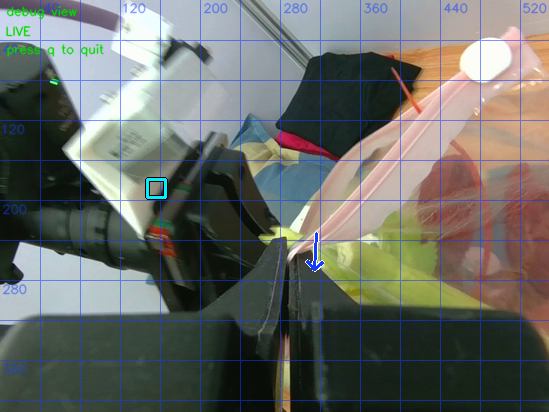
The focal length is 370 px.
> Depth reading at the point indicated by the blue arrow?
10.8 centimeters
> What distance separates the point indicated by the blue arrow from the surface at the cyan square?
8.8 centimeters
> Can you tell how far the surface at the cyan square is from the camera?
16.4 centimeters
